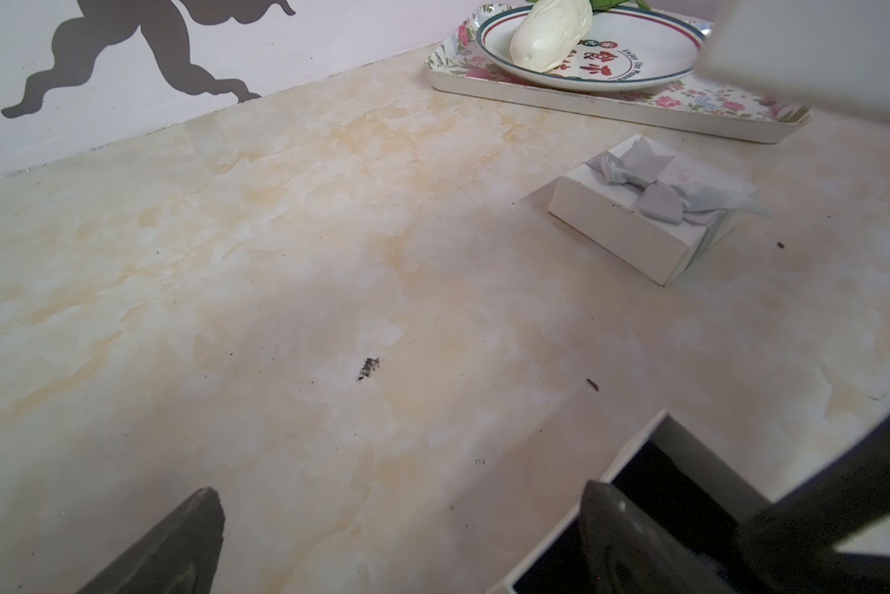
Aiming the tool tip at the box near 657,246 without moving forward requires 0.133 meters right and 0.023 meters up.
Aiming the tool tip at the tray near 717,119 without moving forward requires 0.238 meters right and 0.073 meters up.
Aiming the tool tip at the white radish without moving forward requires 0.134 meters right and 0.139 meters up.
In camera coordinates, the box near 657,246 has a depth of 0.191 meters.
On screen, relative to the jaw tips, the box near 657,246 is higher.
